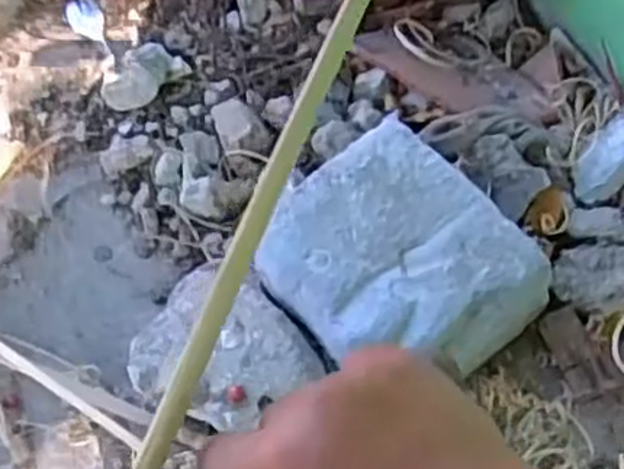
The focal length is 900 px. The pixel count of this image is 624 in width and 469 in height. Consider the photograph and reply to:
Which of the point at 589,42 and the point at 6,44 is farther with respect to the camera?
the point at 6,44

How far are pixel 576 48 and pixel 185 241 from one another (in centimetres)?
45.8

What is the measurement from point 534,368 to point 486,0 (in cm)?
42.5

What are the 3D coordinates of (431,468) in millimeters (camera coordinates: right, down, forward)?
(42, 82, 307)

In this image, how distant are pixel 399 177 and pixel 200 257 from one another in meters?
0.21

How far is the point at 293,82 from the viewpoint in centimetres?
97.3

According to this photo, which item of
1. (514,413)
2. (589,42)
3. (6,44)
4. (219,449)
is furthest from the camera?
(6,44)

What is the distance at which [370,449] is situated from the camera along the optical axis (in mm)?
309

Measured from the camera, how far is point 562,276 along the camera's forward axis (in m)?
0.82

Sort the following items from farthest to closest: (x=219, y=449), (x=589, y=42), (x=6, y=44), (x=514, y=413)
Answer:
(x=6, y=44)
(x=589, y=42)
(x=514, y=413)
(x=219, y=449)

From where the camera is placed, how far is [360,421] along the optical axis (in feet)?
1.03

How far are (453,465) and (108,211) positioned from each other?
67.9cm

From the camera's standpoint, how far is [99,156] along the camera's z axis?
3.118 feet

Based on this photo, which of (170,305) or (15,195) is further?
(15,195)

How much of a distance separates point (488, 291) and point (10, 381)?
445 mm

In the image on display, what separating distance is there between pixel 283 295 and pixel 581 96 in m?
0.37

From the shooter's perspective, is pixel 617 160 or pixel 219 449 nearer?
pixel 219 449

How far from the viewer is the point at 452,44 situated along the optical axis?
97.5 cm

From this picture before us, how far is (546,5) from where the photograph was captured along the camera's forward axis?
3.276 ft

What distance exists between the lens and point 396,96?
38.13 inches

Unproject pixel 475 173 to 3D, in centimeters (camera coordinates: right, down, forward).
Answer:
(15.8, -5.8, 86.8)

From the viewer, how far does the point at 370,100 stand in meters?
0.96

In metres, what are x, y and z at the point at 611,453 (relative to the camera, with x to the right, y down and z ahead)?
(0.265, 0.194, 0.768)
